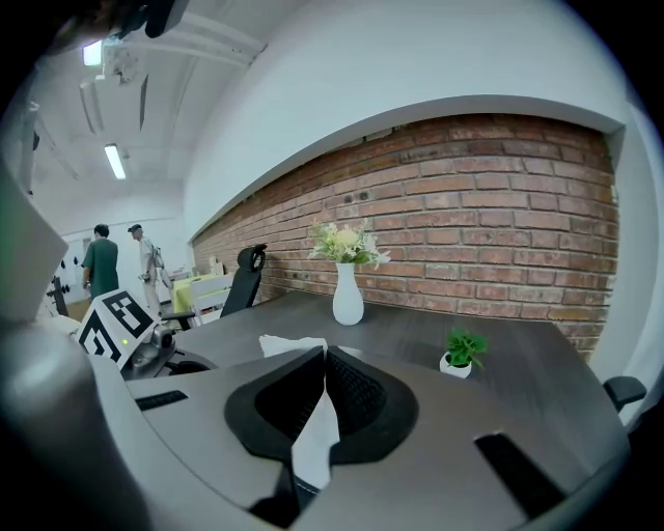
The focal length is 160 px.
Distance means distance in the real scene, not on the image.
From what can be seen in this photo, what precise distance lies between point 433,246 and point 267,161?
2.822 ft

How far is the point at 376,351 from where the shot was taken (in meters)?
0.357

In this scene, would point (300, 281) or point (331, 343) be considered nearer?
point (331, 343)

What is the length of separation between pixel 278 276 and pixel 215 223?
1397mm

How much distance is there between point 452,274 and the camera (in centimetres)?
44.7

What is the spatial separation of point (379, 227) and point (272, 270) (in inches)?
30.35

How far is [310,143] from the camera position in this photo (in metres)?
0.520

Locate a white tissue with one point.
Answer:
(314, 441)

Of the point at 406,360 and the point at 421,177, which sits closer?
the point at 406,360

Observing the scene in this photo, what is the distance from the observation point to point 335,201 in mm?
662

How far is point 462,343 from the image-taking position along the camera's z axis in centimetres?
21.9

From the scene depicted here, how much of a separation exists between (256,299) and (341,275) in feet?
3.491

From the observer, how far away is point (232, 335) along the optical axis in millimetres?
458

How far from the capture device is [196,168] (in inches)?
63.98

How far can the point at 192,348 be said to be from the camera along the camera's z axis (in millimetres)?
361

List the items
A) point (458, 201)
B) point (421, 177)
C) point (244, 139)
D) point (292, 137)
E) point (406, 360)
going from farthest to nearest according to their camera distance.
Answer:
1. point (244, 139)
2. point (292, 137)
3. point (421, 177)
4. point (458, 201)
5. point (406, 360)

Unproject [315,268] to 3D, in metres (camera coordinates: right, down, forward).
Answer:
(-0.069, -0.004, 0.805)

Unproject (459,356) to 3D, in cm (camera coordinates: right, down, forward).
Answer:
(21.7, 14.6, 19.6)
